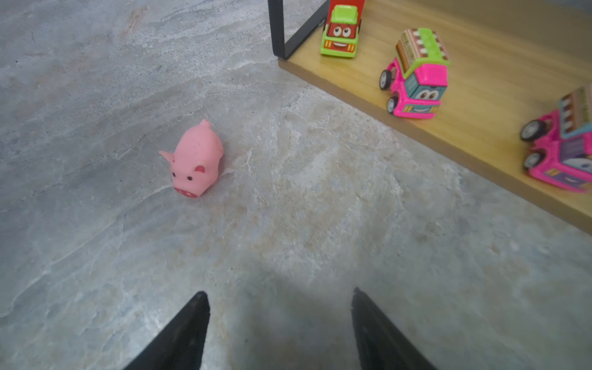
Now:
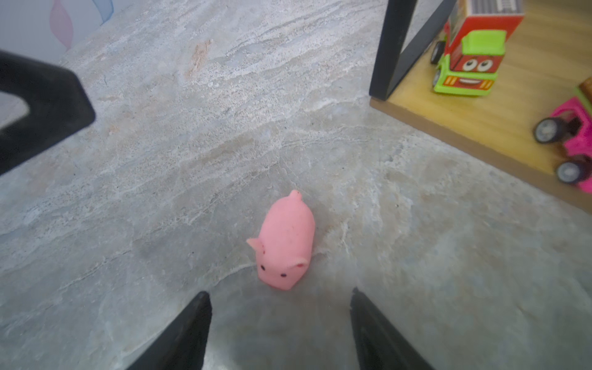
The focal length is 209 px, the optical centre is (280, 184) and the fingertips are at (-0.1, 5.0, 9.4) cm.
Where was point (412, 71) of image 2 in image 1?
[309, 40]
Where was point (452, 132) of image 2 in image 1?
[329, 83]
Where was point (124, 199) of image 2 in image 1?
[54, 142]
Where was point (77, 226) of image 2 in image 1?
[2, 167]
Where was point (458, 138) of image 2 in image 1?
[333, 87]
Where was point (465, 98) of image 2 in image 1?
[342, 59]
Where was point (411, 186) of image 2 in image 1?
[301, 123]
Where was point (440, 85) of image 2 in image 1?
[322, 48]
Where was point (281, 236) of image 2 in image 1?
[189, 150]
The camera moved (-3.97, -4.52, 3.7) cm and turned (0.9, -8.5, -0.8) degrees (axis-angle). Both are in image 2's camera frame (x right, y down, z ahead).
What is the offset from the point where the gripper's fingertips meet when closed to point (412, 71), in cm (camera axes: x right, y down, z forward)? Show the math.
Match in image 1: (309, 40)
Lens distortion: small
Corrected for the turn = (309, 40) rotated by (-0.9, 8.5, 0.8) degrees = (343, 41)
Parallax in x = 343 - 412 = -69 px
Pixels from centre = 343 - 280 = 63 px
Depth = (focal length · move right - pixels from centre · move ahead) / parallax = (209 · (-3.97) - 63 · 3.7) / (-69) = (-829.73 - 233.1) / (-69) = -1062.83 / (-69) = 15.4 cm
Right of the camera ≈ 9.9 cm
Down from the camera ≈ -7.8 cm
Offset = (right, down, depth) - fingertips = (9.9, -7.8, 15.4) - (-0.1, 5.0, 9.4) = (10.0, -12.8, 6.0) cm
Between the fingers? no
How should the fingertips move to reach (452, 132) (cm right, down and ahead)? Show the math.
Match in image 1: (329, 83)
Lens distortion: small
Corrected for the turn = (329, 83) rotated by (-0.9, 8.5, 0.8) degrees = (364, 83)
Parallax in x = 364 - 452 = -88 px
Pixels from centre = 364 - 280 = 84 px
Depth = (focal length · move right - pixels from centre · move ahead) / parallax = (209 · (-3.97) - 84 · 3.7) / (-88) = (-829.73 - 310.8) / (-88) = -1140.53 / (-88) = 13.0 cm
Right of the camera ≈ 10.8 cm
Down from the camera ≈ -3.0 cm
Offset = (right, down, depth) - fingertips = (10.8, -3.0, 13.0) - (-0.1, 5.0, 9.4) = (10.9, -8.0, 3.6) cm
Between the fingers? no
